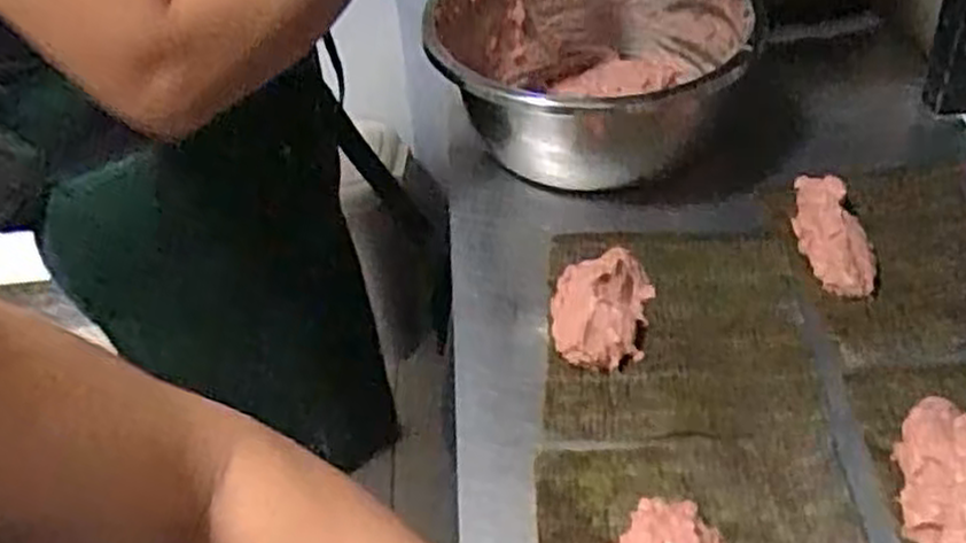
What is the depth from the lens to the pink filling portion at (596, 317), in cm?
66.6
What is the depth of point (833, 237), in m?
0.699
